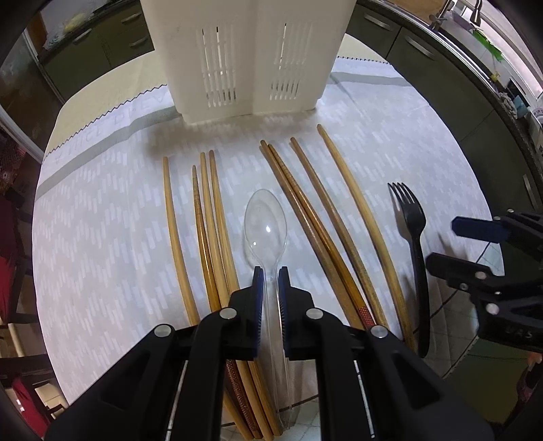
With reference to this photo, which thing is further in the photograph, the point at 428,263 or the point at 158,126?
the point at 158,126

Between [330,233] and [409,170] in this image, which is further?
[409,170]

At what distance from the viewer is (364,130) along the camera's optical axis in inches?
7.32

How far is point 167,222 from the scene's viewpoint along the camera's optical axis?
14.5 cm

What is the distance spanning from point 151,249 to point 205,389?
0.123m

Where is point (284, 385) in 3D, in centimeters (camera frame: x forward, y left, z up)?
(11.6, -1.0, -11.7)

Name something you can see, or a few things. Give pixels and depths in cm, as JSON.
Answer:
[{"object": "spoon", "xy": [266, 224], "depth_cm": 14.5}, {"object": "counter", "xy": [102, 210], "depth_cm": 14.3}, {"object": "chopsticks", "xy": [210, 221], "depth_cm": 14.7}]

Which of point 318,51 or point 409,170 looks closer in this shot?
point 318,51

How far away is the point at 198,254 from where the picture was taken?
14.0 centimetres

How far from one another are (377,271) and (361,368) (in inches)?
3.90

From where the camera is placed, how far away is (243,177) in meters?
0.160

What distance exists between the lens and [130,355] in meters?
0.049

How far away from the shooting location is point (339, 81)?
21.1cm

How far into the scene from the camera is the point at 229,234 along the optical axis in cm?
14.6

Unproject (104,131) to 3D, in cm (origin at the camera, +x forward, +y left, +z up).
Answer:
(16.9, 19.5, 10.8)

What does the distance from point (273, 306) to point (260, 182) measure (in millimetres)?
92

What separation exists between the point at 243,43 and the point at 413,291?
0.763 feet

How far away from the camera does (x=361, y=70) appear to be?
0.753 ft
